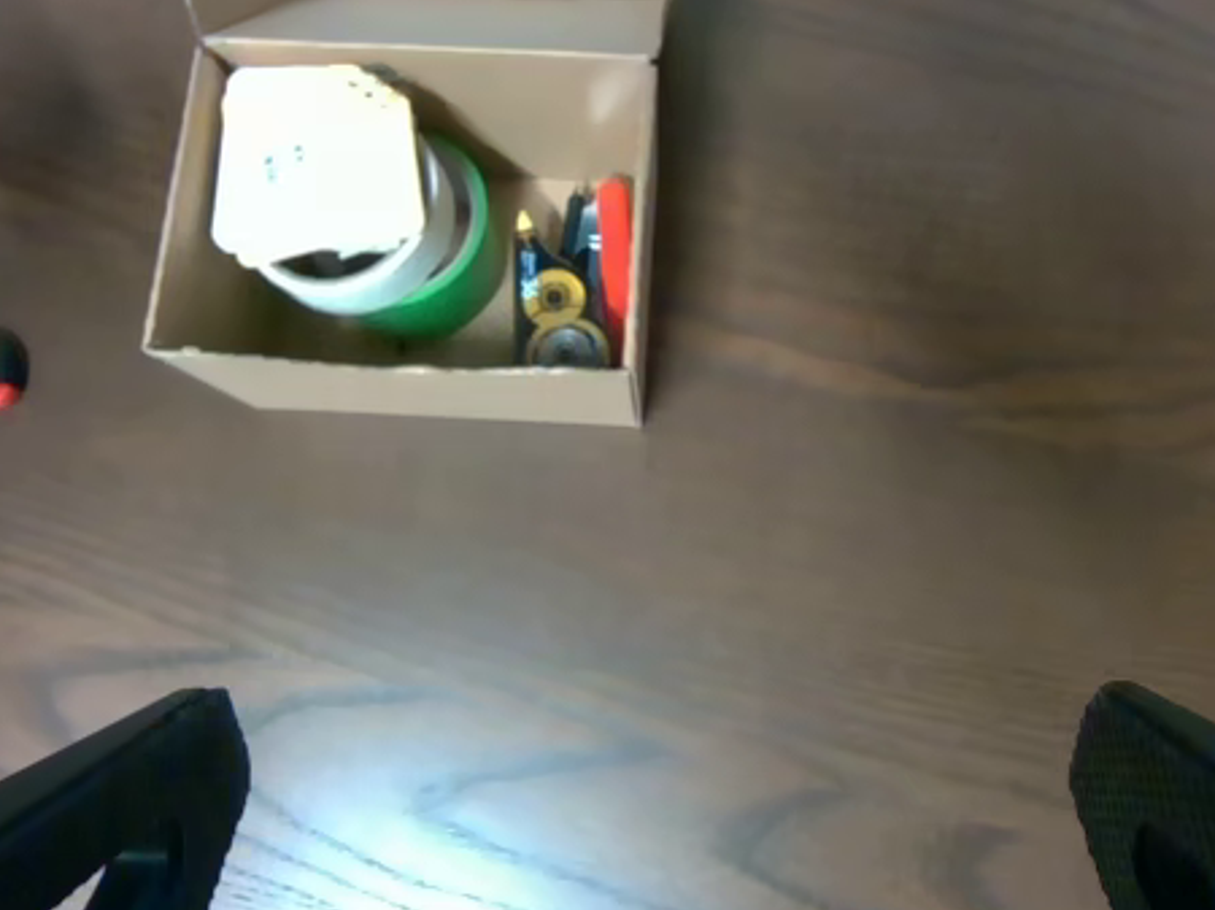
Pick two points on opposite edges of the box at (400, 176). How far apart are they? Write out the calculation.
Physical size ≈ 19.3 cm
Opposite edges: (174, 162), (653, 192)
Apparent size = √((653 - 174)² + (192 - 162)²) = 480 px
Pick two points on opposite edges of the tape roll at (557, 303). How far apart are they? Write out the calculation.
Physical size ≈ 3.0 cm
Opposite edges: (524, 304), (586, 289)
Apparent size = √((586 - 524)² + (304 - 289)²) = 64 px
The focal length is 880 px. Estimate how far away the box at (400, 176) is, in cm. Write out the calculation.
Distance = focal length · physical size / apparent size = 880 · 19.3 / 480 = 35.4 cm
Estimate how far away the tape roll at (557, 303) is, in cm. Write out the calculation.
Distance = focal length · physical size / apparent size = 880 · 3.0 / 64 = 41.2 cm
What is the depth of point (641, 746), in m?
0.40
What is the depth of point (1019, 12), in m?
0.47
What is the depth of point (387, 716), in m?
0.40
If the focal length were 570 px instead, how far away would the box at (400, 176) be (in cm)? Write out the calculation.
Distance = focal length · physical size / apparent size = 570 · 19.3 / 480 = 22.9 cm
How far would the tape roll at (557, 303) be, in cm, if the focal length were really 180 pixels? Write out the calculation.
Distance = focal length · physical size / apparent size = 180 · 3.0 / 64 = 8.4 cm
